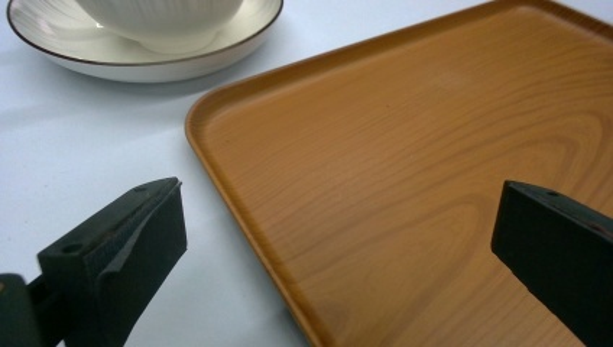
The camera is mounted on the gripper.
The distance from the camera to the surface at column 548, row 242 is three inches.
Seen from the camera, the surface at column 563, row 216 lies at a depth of three inches.
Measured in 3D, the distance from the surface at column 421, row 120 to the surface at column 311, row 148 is four inches.
